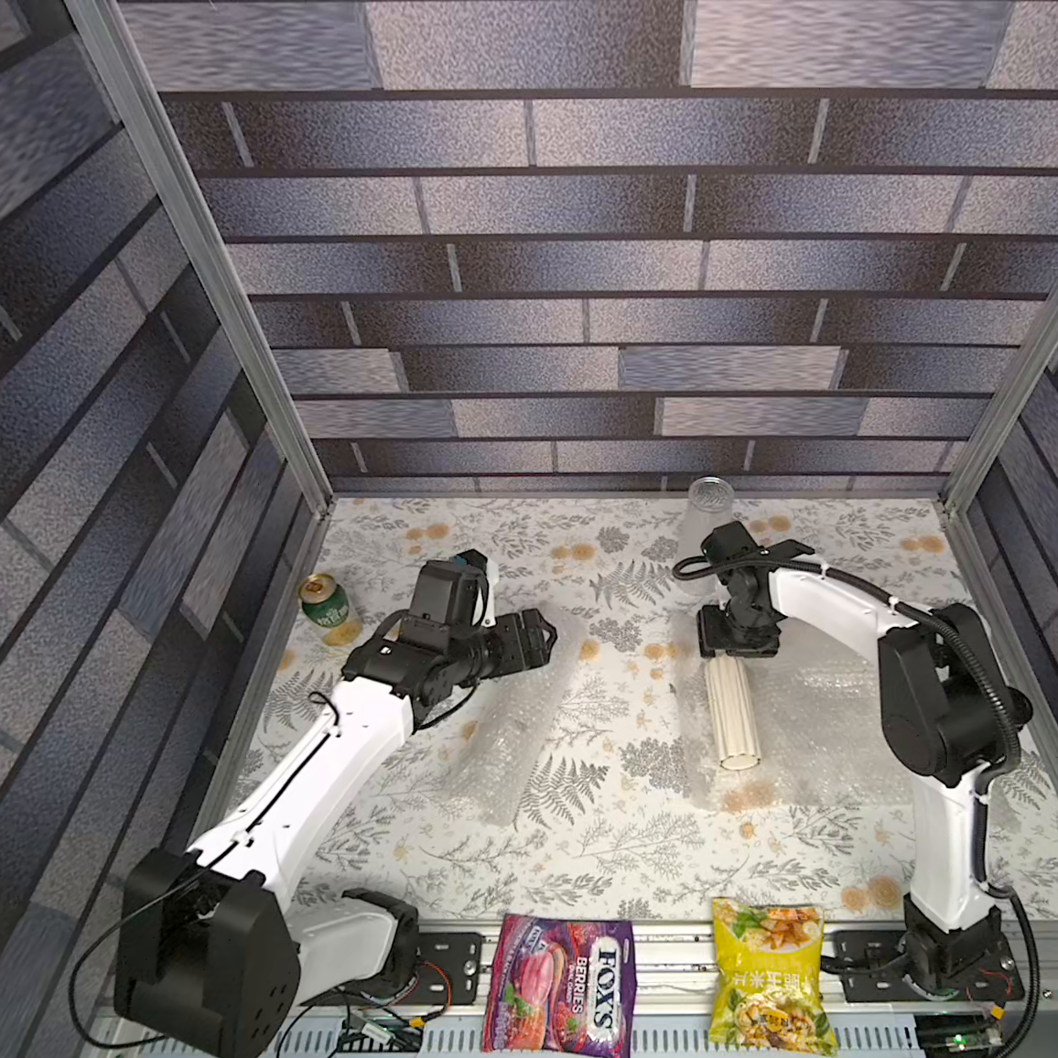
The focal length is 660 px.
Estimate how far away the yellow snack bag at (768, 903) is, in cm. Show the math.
Actual size ≈ 12.9 cm
Endpoints: (712, 899), (825, 907)
Size in the image = √((825 − 712)² + (907 − 899)²) = 113 px
Depth = focal length × actual size ÷ size in the image = 660 × 12.9 ÷ 113 = 75.3 cm
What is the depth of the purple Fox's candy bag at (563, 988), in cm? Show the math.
Actual size ≈ 16.4 cm
Endpoints: (489, 981), (637, 994)
Size in the image = √((637 − 489)² + (994 − 981)²) = 149 px
Depth = focal length × actual size ÷ size in the image = 660 × 16.4 ÷ 149 = 72.6 cm
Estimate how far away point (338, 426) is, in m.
1.155
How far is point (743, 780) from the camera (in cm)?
89.8
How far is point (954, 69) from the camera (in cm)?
76.9
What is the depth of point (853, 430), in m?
1.182
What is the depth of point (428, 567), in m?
0.638
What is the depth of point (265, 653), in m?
1.086
